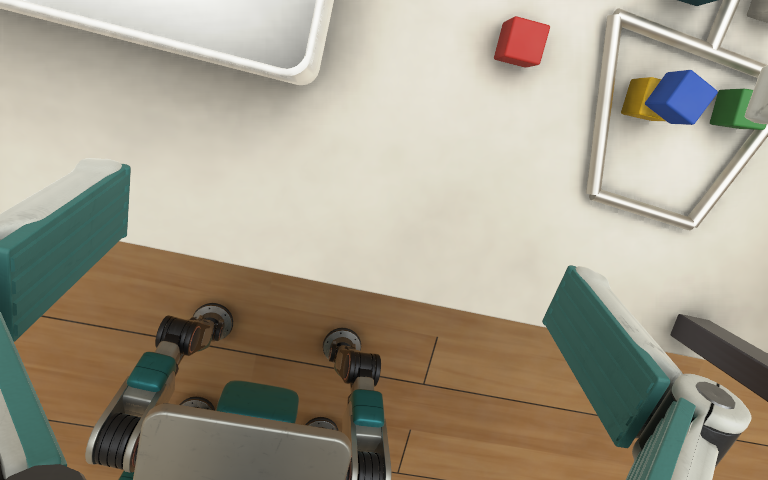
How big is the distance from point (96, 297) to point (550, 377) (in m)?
1.18

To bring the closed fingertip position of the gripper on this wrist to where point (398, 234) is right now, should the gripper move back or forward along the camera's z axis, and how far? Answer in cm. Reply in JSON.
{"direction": "forward", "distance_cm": 28.0}

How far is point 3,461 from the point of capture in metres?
0.07

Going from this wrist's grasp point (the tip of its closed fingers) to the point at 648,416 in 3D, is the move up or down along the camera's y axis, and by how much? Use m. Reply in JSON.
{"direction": "down", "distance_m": 0.042}

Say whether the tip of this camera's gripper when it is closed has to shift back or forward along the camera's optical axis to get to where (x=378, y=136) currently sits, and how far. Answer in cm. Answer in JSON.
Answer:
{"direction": "forward", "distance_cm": 25.8}

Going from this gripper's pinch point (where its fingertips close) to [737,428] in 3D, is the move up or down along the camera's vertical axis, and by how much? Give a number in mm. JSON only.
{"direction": "down", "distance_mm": 40}

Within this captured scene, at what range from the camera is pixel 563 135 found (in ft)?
1.46

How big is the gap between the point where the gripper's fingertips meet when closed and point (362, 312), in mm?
1146

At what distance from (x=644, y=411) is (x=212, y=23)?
0.39 meters

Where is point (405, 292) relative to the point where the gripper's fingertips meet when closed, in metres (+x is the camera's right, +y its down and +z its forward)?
(0.029, 0.045, 0.294)

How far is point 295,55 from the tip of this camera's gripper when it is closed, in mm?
281

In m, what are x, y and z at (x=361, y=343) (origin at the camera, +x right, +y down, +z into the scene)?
(-0.058, 0.266, 1.324)

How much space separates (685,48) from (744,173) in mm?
132

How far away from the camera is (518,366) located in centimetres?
138.2

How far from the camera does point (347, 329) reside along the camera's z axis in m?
1.30

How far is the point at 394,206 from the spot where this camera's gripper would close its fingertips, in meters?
0.28

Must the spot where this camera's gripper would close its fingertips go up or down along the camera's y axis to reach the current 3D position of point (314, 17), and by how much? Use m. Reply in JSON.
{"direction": "up", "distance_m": 0.125}

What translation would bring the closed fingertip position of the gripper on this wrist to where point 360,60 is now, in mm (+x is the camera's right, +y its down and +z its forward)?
(-9, -147, 241)

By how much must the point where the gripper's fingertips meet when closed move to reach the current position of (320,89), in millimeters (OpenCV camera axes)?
(-42, -125, 244)

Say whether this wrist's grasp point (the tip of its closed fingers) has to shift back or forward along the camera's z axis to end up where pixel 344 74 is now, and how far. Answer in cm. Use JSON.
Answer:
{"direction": "forward", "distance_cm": 24.3}
